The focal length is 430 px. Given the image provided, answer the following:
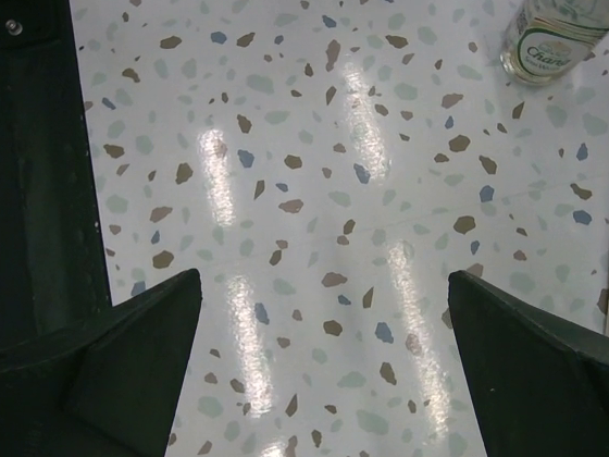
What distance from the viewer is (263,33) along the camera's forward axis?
0.399 metres

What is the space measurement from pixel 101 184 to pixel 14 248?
0.299 feet

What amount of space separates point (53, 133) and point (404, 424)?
396 millimetres

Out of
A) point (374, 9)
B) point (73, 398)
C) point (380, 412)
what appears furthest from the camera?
point (374, 9)

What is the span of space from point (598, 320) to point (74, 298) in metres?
0.436

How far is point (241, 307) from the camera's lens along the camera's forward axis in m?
0.361

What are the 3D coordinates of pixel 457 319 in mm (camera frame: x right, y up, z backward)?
(50, -29, -136)

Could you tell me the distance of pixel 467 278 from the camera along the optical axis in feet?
0.427

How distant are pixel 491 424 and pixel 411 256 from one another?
252mm

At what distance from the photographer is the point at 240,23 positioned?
0.403m

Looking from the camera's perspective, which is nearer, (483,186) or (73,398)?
(73,398)

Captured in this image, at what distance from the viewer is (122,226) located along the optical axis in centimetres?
38.2

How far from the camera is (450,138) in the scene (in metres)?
0.367

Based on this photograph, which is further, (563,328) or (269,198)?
(269,198)

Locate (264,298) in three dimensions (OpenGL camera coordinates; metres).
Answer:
(-0.033, -0.059, -0.361)

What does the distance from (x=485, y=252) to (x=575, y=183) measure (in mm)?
100

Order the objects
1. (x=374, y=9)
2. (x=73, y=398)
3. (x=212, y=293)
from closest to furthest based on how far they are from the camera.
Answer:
(x=73, y=398) → (x=212, y=293) → (x=374, y=9)

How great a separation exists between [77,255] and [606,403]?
39.7 cm

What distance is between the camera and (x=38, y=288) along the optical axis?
373 millimetres

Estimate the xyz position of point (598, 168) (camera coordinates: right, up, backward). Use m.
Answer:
(0.252, 0.052, -0.351)

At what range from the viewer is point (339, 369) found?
0.346 meters

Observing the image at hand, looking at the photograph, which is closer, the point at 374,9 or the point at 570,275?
the point at 570,275

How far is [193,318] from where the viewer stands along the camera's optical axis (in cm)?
14.3
